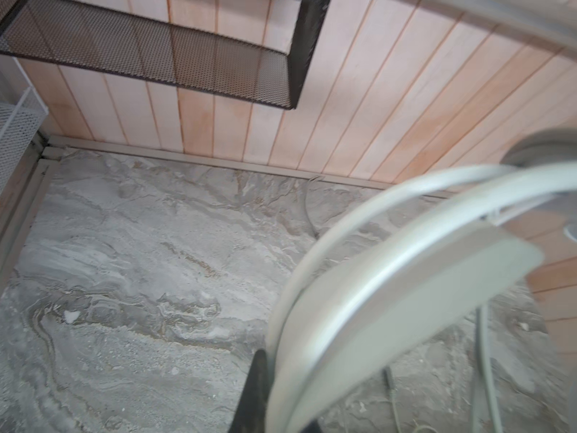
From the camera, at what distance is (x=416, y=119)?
544 mm

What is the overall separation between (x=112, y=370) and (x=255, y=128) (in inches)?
18.50

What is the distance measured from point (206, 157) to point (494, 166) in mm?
561

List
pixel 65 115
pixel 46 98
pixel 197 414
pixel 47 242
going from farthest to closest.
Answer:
pixel 65 115 > pixel 46 98 > pixel 47 242 > pixel 197 414

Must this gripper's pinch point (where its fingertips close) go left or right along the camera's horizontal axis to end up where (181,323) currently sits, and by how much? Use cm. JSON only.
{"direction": "left", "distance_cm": 17.3}

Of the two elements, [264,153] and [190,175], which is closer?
[190,175]

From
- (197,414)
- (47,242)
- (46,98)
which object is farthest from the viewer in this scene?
(46,98)

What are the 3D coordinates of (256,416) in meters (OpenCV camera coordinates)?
(-0.009, 0.049, 0.062)

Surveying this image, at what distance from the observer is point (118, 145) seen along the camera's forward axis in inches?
20.00

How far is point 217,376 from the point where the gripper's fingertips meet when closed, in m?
0.354

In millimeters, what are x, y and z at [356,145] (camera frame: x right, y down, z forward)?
(157, -155, 591)

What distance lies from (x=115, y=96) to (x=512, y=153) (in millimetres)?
561

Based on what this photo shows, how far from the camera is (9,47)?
233 millimetres

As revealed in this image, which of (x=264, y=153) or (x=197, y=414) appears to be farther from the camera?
(x=264, y=153)

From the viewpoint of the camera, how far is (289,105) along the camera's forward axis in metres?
0.307

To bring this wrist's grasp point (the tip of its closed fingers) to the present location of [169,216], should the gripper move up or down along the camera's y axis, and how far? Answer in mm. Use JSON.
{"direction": "up", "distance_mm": 53}

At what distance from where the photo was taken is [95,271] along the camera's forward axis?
386 mm

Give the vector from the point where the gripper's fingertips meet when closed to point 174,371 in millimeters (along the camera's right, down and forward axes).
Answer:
(-171, 172, 269)

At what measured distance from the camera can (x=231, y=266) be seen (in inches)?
17.99

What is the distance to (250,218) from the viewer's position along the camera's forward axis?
0.513 meters

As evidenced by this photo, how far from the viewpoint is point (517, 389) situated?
525mm

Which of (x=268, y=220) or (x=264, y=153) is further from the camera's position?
(x=264, y=153)

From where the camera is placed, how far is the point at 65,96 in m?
0.423

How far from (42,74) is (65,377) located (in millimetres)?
457

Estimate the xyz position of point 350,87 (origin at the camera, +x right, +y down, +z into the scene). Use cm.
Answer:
(11.4, -22.4, 46.9)

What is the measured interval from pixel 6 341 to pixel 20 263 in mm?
110

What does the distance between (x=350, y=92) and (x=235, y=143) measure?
0.852ft
